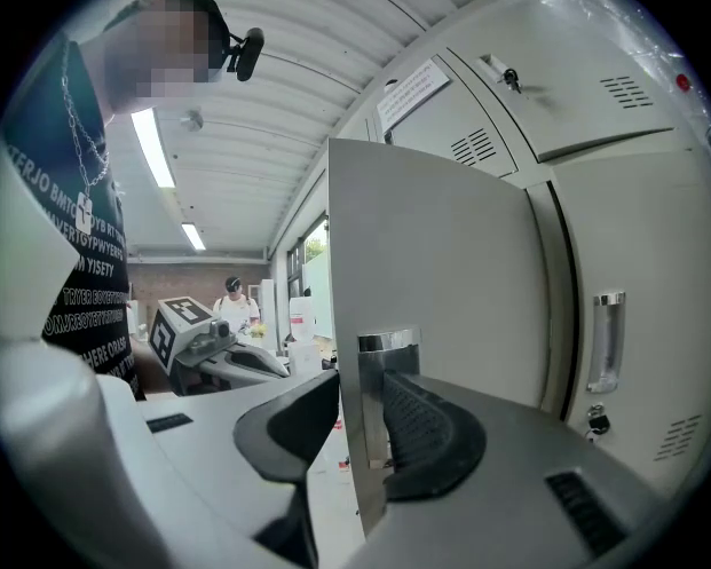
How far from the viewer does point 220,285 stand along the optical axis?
3.956 m

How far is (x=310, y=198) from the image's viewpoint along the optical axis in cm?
213.0

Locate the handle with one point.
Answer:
(387, 342)

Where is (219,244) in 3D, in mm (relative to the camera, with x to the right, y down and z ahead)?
(-3541, -1041, 3789)

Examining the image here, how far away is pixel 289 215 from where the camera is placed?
8.989 feet

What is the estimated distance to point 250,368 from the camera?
0.572 ft

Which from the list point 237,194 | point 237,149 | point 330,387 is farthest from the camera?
point 237,194

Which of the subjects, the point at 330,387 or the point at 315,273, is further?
the point at 315,273

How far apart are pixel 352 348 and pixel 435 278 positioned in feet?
0.235

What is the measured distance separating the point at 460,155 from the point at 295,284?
12.629 ft

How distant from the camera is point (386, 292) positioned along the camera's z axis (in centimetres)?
10.7

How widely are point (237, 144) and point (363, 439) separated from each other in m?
2.376

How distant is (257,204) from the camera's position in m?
2.537

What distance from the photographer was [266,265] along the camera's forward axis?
4.598 m

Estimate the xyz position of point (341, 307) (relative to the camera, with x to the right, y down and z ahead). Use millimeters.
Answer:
(-8, 14, 105)

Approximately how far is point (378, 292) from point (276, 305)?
4280 mm

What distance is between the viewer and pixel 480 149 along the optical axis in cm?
19.5

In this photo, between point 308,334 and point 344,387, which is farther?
point 308,334

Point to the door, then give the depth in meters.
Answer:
(451,246), 0.113 meters
